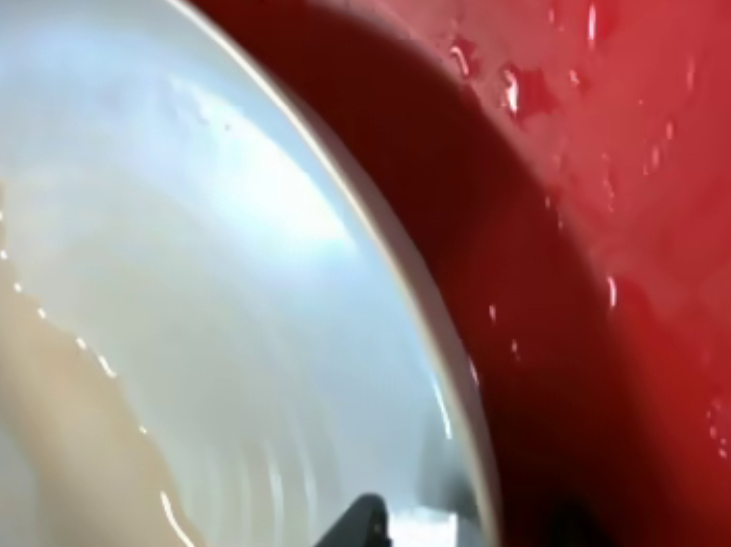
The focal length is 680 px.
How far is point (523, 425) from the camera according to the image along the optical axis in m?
0.09

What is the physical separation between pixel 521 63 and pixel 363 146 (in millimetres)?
26

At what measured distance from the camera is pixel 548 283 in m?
0.09

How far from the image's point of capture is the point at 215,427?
0.12m

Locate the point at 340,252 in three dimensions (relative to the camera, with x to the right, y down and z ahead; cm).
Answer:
(-0.3, -0.3, 9.6)

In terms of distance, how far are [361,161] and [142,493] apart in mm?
78

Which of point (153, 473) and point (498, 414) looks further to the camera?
point (153, 473)

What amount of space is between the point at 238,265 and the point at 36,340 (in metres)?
0.06

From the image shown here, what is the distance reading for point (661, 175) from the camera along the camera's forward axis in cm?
7.7

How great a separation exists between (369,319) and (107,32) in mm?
62

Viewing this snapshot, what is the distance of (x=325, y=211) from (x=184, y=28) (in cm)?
3.5

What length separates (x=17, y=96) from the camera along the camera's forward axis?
5.07 inches

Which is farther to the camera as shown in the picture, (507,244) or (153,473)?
(153,473)

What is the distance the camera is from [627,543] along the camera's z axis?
8.8 cm

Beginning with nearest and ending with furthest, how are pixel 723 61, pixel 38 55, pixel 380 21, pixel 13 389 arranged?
pixel 723 61 < pixel 380 21 < pixel 38 55 < pixel 13 389

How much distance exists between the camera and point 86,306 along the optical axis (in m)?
0.13

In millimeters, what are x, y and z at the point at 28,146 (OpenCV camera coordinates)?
(-59, -23, 130)

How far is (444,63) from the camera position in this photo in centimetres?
9.0

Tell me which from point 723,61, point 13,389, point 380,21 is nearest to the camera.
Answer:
point 723,61

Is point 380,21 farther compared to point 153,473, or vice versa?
point 153,473

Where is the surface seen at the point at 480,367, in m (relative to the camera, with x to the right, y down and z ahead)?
(0.016, 0.013, 0.094)

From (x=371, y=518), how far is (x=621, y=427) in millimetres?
34

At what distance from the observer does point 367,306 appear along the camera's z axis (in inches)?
3.76
